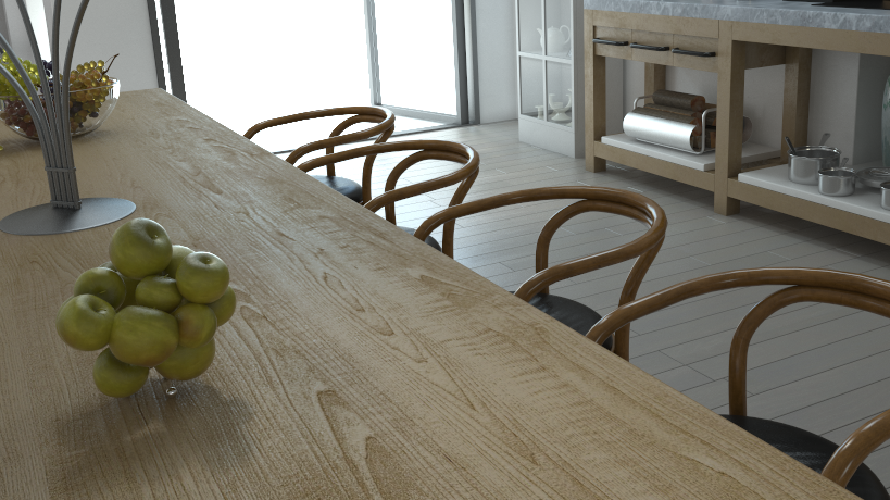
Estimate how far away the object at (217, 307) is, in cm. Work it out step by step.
Endpoints: (184, 303), (232, 288)
Physical span ≈ 6.1 cm
Apparent span = √((232 − 184)² + (303 − 288)²) = 50 px
Focal length ≈ 960 px
Distance from the camera = focal length × physical span ÷ apparent span = 960 × 6.1 ÷ 50 = 117.1 cm
